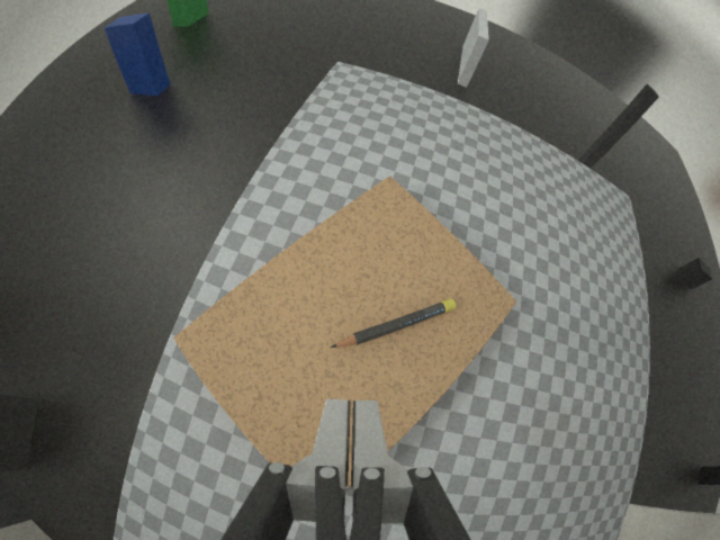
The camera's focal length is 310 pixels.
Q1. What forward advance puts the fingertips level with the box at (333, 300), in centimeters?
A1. 12.0 cm

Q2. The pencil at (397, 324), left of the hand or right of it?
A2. right

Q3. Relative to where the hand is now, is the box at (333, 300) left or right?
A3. left

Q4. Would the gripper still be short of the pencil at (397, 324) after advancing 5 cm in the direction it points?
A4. yes

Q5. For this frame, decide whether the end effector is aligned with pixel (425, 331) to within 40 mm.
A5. no

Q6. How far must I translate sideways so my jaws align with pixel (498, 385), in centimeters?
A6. 13.5 cm to the right

